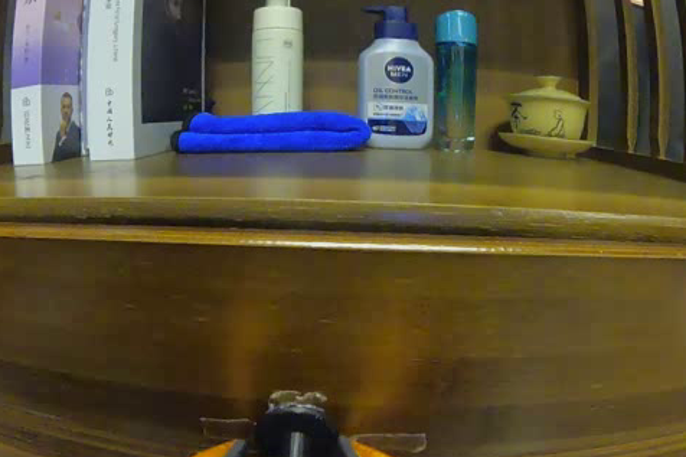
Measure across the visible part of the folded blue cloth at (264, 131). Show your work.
True span ≈ 13.3 cm
Edge pixels: (180, 133), (370, 130)
Span in the image = √((370 - 180)² + (133 - 130)²) = 190 px
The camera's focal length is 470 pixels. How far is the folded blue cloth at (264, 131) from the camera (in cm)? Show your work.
Distance from the camera = focal length × true span / span in the image = 470 × 13.3 / 190 = 32.9 cm
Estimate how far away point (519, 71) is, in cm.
43.1
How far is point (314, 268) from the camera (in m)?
0.132
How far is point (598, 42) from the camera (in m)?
0.373
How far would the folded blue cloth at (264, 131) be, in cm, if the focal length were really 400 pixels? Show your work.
Distance from the camera = focal length × true span / span in the image = 400 × 13.3 / 190 = 28.0 cm
